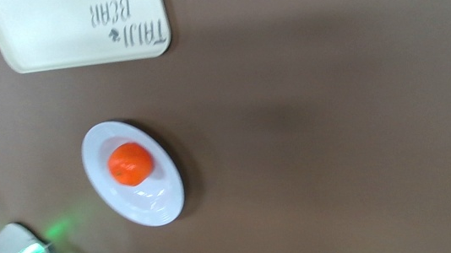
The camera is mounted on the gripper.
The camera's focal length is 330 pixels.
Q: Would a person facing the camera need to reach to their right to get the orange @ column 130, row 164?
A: Yes
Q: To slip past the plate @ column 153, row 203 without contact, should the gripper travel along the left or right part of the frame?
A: Right
